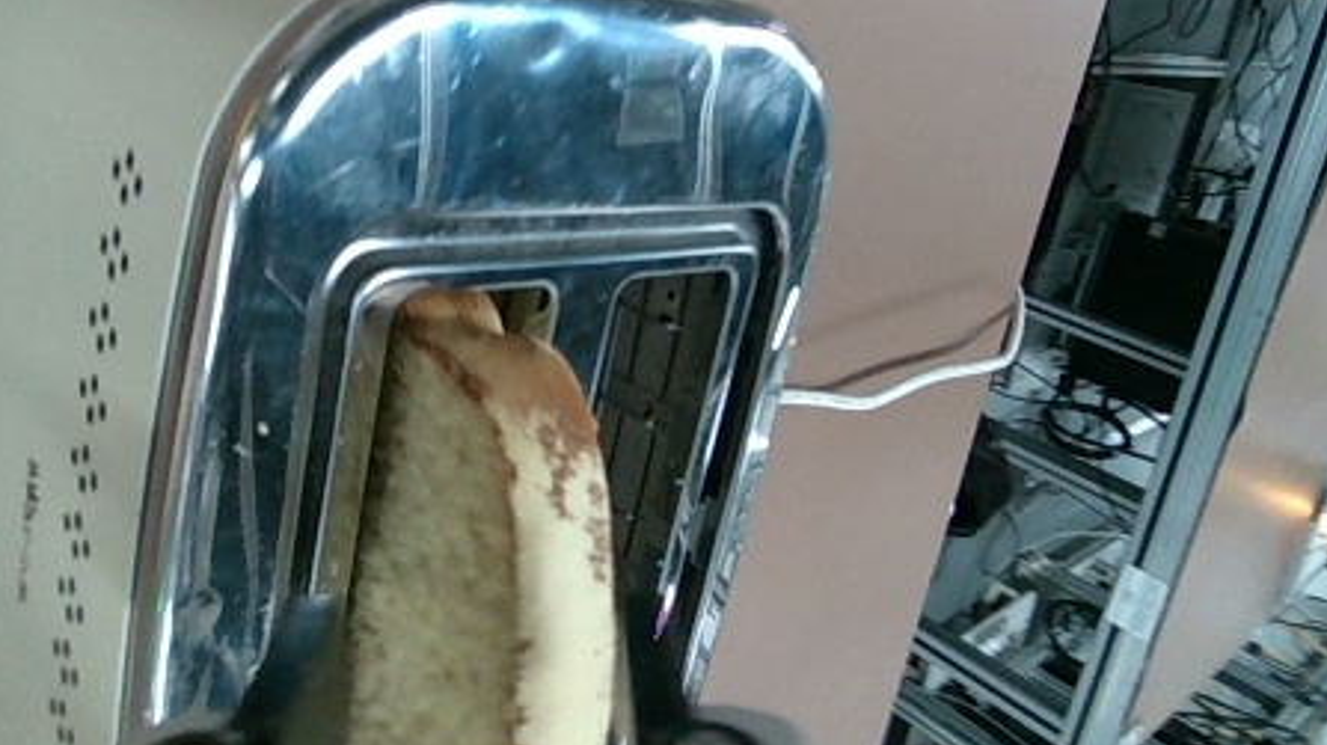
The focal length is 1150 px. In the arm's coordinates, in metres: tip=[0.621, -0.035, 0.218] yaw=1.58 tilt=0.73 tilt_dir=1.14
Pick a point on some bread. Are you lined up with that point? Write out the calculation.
Bread: at (464, 604)
Spot straight below the gripper: (338, 519)
Offset right in the image ≈ 0.008 m
Offset up in the image ≈ -0.006 m
Image right, in the arm's axes = (cos(yaw), sin(yaw)) = (cos(1.58), sin(1.58)) = (-0.009, 1.000)
Image up, in the arm's axes = (-sin(yaw), cos(yaw)) = (-1.000, -0.009)
Move = offset right · image right + offset up · image up = 0.008 · (-0.009, 1.000) + (-0.006) · (-1.000, -0.009) = (0.006, 0.008) m
Target = tip + move = (0.621, -0.035) + (0.006, 0.008) = (0.627, -0.027) m
Distance to move = √(0.006² + 0.008²) = 0.010 m
Lined up (within 0.02 m)? 0.010 < 0.02, so yes
